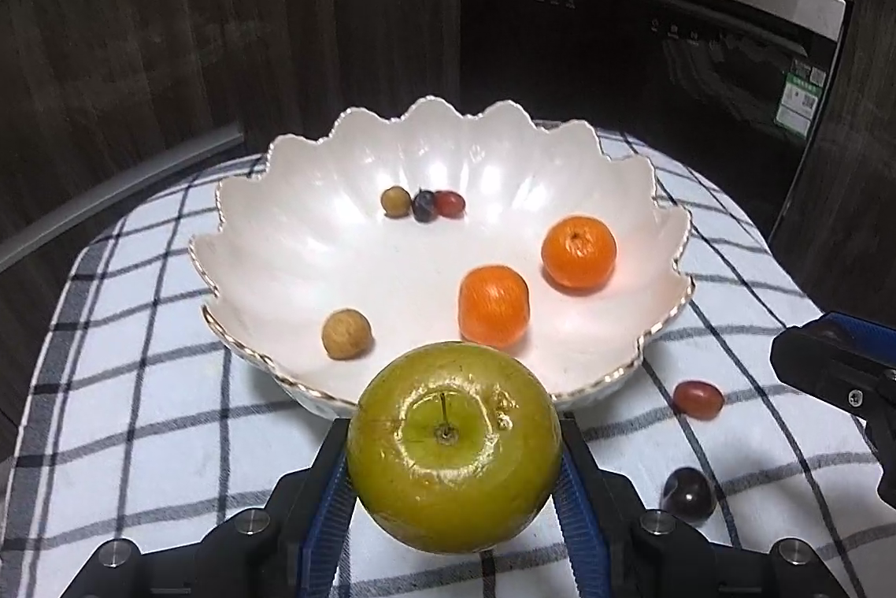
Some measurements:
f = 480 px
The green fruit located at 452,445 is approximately 43 millimeters in width.
